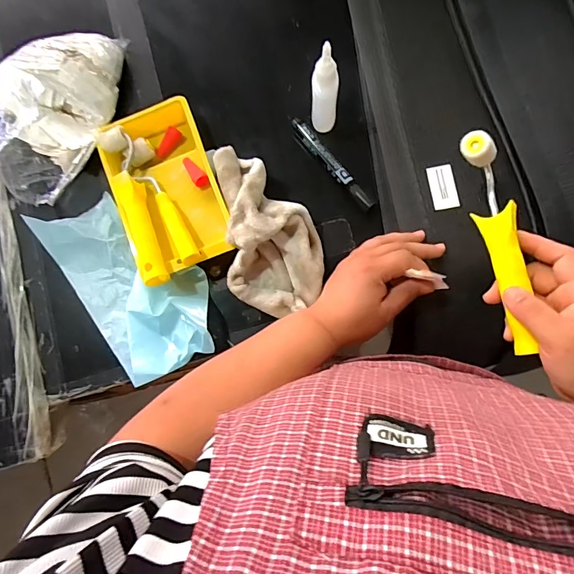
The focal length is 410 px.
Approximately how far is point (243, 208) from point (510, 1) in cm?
38.1

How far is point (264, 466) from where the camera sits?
0.672 feet

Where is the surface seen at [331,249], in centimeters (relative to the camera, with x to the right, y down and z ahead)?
(5.2, -4.4, 47.6)

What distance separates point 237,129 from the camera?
51.4 cm

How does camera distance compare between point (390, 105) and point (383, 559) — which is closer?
point (383, 559)

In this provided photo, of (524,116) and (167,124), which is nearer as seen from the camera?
(524,116)

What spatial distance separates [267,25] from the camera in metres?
0.524

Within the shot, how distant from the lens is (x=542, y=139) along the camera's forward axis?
0.426 metres

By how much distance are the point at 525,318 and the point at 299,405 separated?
21.0 cm

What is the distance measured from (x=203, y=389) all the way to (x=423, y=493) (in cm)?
21.9

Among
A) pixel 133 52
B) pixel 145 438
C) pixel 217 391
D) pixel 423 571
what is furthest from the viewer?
pixel 133 52

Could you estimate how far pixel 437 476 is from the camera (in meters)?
0.185

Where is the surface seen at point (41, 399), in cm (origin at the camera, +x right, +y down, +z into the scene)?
(-29.0, 13.3, 47.6)

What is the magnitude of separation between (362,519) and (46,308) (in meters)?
0.463

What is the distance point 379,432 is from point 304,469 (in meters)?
0.046

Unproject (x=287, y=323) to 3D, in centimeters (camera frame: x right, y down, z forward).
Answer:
(0.1, 3.7, 40.6)

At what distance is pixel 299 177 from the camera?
1.610ft

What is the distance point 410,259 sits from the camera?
0.399 metres

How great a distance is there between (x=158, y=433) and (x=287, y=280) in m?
0.210

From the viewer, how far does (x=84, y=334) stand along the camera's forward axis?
0.477 m

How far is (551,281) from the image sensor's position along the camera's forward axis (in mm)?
357

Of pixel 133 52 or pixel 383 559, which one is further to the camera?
pixel 133 52

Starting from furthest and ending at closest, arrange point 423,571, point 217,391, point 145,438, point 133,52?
point 133,52 → point 217,391 → point 145,438 → point 423,571
